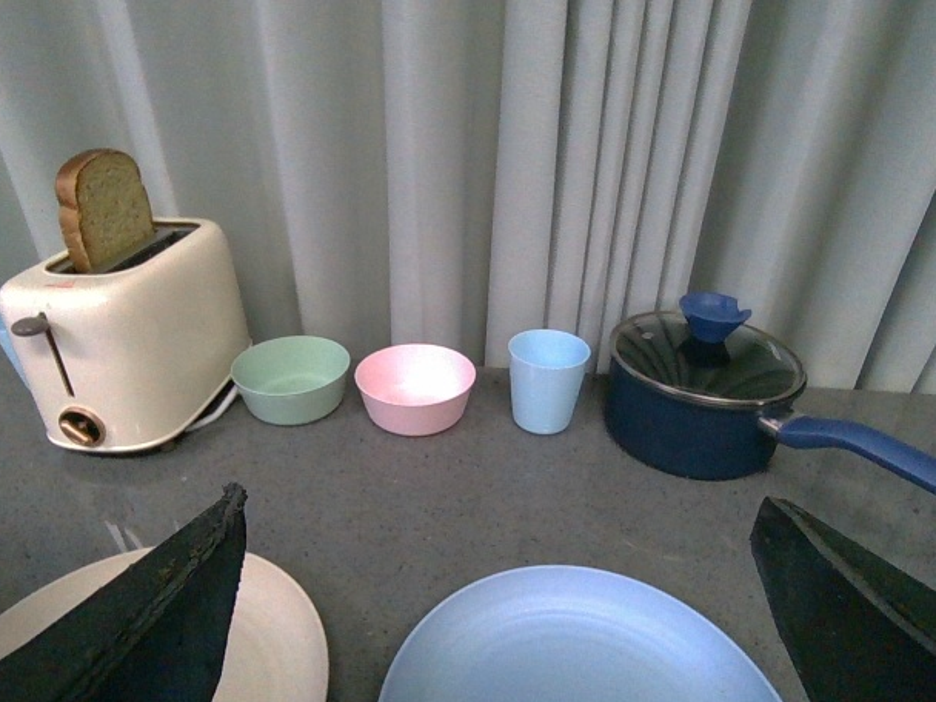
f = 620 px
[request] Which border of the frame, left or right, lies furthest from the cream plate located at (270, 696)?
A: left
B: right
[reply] B
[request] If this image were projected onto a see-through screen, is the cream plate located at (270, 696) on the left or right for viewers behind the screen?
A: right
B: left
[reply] A
